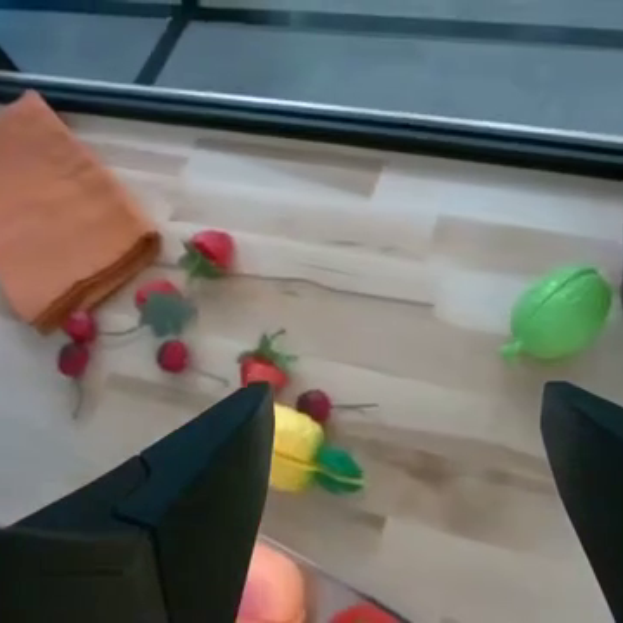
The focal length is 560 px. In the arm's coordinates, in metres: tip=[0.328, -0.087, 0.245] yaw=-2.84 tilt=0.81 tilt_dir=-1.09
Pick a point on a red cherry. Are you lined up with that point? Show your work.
Red cherry: at (173, 357)
Where the gripper would land if lowered vertically: (463, 515)
Gap right in the image ≈ -0.193 m
Gap up in the image ≈ 0.105 m
Image right, in the arm's axes = (cos(yaw), sin(yaw)) = (cos(-2.84), sin(-2.84)) = (-0.955, -0.297)
Image up, in the arm's axes = (-sin(yaw), cos(yaw)) = (0.297, -0.955)
Move = gap right · image right + gap up · image up = -0.193 · (-0.955, -0.297) + 0.105 · (0.297, -0.955) = (0.215, -0.043) m
Target = tip + move = (0.328, -0.087) + (0.215, -0.043) = (0.543, -0.130) m
Length of the move = √(0.215² + (-0.043)²) = 0.219 m
Lined up (within 0.02 m)? 0.219 ≥ 0.02, so no
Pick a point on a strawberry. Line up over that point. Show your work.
Strawberry: at (265, 364)
Where the gripper would land if lowered vertically: (463, 515)
Gap right in the image ≈ -0.122 m
Gap up in the image ≈ 0.093 m
Image right, in the arm's axes = (cos(yaw), sin(yaw)) = (cos(-2.84), sin(-2.84)) = (-0.955, -0.297)
Image up, in the arm's axes = (-sin(yaw), cos(yaw)) = (0.297, -0.955)
Move = gap right · image right + gap up · image up = -0.122 · (-0.955, -0.297) + 0.093 · (0.297, -0.955) = (0.144, -0.053) m
Target = tip + move = (0.328, -0.087) + (0.144, -0.053) = (0.472, -0.140) m
Length of the move = √(0.144² + (-0.053)²) = 0.153 m
Lined up before moving (within 0.02 m)? 0.153 ≥ 0.02, so no
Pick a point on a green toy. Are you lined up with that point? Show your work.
Green toy: at (558, 317)
Where the gripper would land if lowered vertically: (463, 515)
Gap right in the image ≈ 0.064 m
Gap up in the image ≈ 0.108 m
Image right, in the arm's axes = (cos(yaw), sin(yaw)) = (cos(-2.84), sin(-2.84)) = (-0.955, -0.297)
Image up, in the arm's axes = (-sin(yaw), cos(yaw)) = (0.297, -0.955)
Move = gap right · image right + gap up · image up = 0.064 · (-0.955, -0.297) + 0.108 · (0.297, -0.955) = (-0.029, -0.122) m
Target = tip + move = (0.328, -0.087) + (-0.029, -0.122) = (0.299, -0.209) m
Length of the move = √((-0.029)² + (-0.122)²) = 0.125 m
Lined up (within 0.02 m)? 0.125 ≥ 0.02, so no
